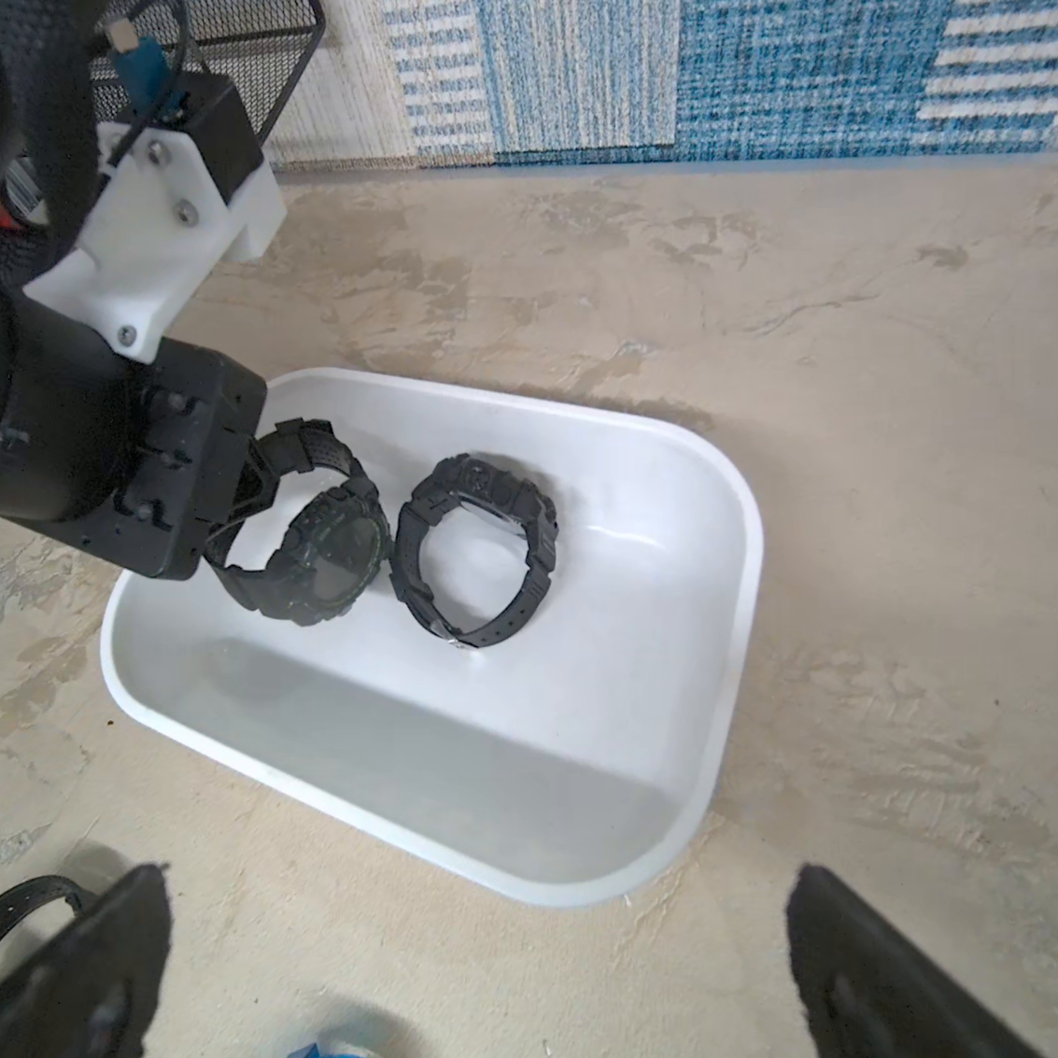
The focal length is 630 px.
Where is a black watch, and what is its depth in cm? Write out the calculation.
Position in the image: (331, 554)
Opposite edges: (264, 615), (347, 447)
Size in the image = √((347 − 264)² + (615 − 447)²) = 187 px
Physical size ≈ 7.0 cm
Distance from the camera = focal length × physical size ÷ size in the image = 630 × 7.0 ÷ 187 = 23.6 cm
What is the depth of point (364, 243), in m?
0.456
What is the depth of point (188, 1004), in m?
0.252
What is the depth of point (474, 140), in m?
0.483
